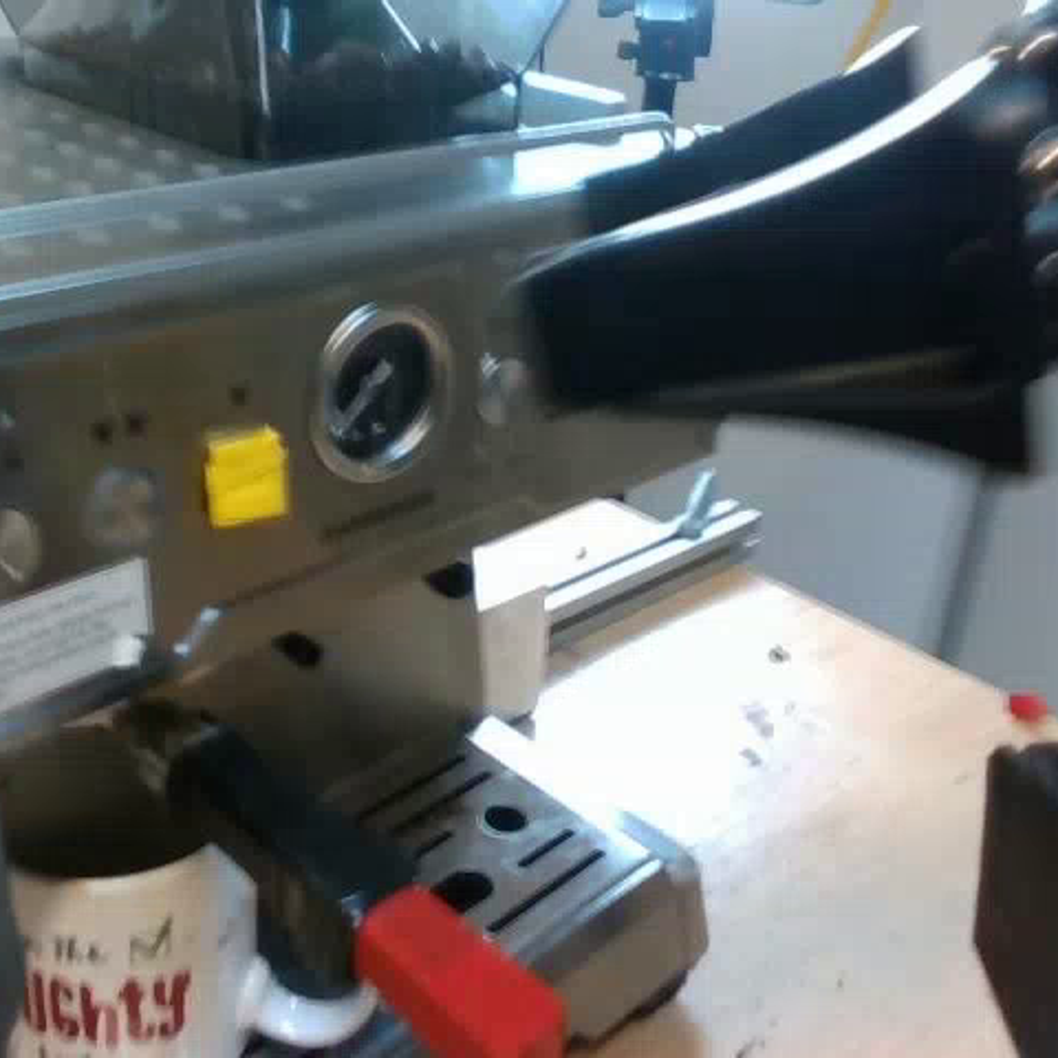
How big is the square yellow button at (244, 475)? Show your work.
Physical span ≈ 2.2 cm
Endpoints: (242, 429), (247, 524)
Span in the image = √((247 − 242)² + (524 − 429)²) = 95 px
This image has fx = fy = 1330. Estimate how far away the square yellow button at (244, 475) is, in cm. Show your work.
Distance = focal length × physical span / span in the image = 1330 × 2.2 / 95 = 30.8 cm
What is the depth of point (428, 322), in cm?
33.1
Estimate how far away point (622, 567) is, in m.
0.79
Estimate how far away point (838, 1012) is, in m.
0.54
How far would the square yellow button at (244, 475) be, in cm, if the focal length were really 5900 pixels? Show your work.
Distance = focal length × physical span / span in the image = 5900 × 2.2 / 95 = 136.6 cm
